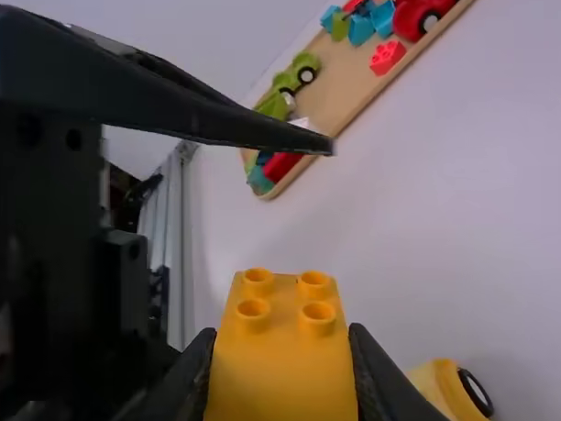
Depth of the yellow block at (281, 389) from the viewer, in mm? A rough figure will do. Say it as you would aloud. seventy-two millimetres
how far away is the surface at (163, 193) from the camera in this shot
Give it in mm. A rough figure will do. Say it as you would aloud. seven hundred twenty-eight millimetres
In this picture, how far from the camera is the surface at (379, 244), in mm? A rough figure will do. Say it as you would aloud. three hundred twenty-three millimetres
Camera-wise, the surface at (320, 368) or the surface at (450, 183), which is closer? the surface at (320, 368)
Check whether the surface at (187, 314) lies at a greater depth than the surface at (293, 299). Write 1 for yes and 0 for no. 1
Guess how far the surface at (499, 40) is from the lens. Give it in mm. A rough figure will do. Say it as you would aloud. three hundred forty-two millimetres
